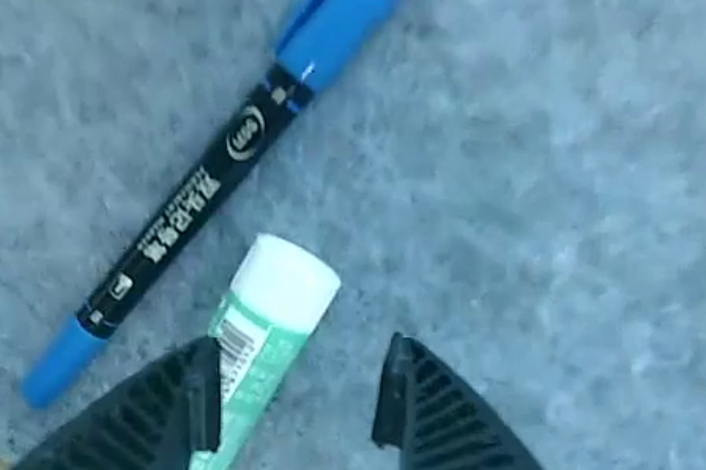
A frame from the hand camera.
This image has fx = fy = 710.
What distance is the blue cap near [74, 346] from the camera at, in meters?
About 0.170 m.
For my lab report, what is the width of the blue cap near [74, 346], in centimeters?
About 1.0 cm.
